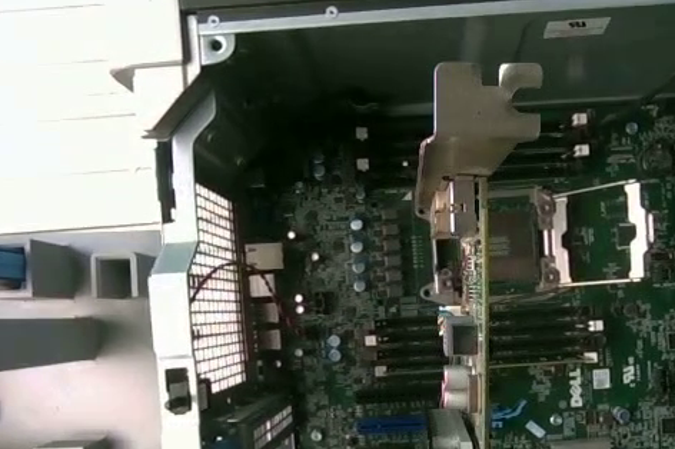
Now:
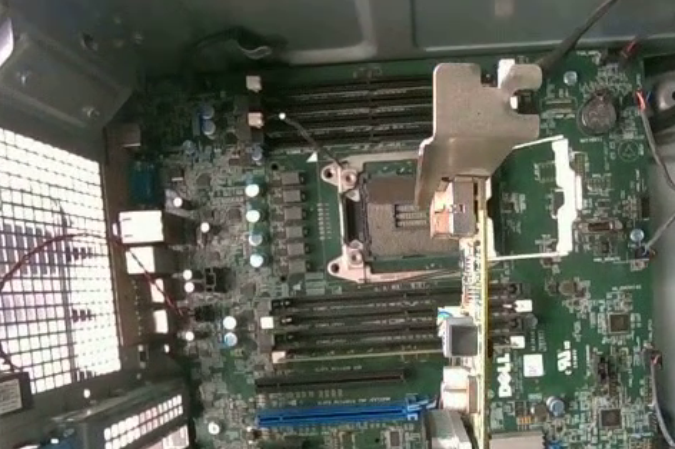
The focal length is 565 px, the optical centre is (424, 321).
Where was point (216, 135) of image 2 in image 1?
[324, 177]
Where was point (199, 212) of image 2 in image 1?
[307, 243]
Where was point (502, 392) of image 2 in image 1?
[574, 403]
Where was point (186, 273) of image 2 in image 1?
[298, 297]
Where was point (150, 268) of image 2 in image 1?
[274, 292]
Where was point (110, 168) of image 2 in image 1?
[238, 206]
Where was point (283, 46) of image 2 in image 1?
[390, 101]
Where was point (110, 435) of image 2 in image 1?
[257, 436]
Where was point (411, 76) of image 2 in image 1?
hidden
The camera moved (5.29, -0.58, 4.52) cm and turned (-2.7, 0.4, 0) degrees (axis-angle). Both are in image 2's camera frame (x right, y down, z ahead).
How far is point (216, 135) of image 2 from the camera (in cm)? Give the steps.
In image 1: (324, 177)
Lens distortion: small
With the camera's turn undone = (324, 177) rotated by (2.7, -0.4, 0) degrees = (319, 148)
Parallax in x = 319 − 216 = 103 px
Pixels from centre = 319 − 424 = -105 px
Depth = (focal length × move right − pixels from centre × move ahead) ÷ parallax = (565 × 5.29 − (-105) × 4.52) ÷ 103 = (2988.85 − (-474.6)) ÷ 103 = 3463.45 ÷ 103 = 33.6 cm
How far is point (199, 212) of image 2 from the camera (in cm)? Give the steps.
In image 1: (307, 243)
Lens distortion: small
With the camera's turn undone = (307, 243) rotated by (2.7, -0.4, 0) degrees = (302, 216)
Parallax in x = 302 − 199 = 103 px
Pixels from centre = 302 − 424 = -122 px
Depth = (focal length × move right − pixels from centre × move ahead) ÷ parallax = (565 × 5.29 − (-122) × 4.52) ÷ 103 = (2988.85 − (-551.44)) ÷ 103 = 3540.29 ÷ 103 = 34.4 cm
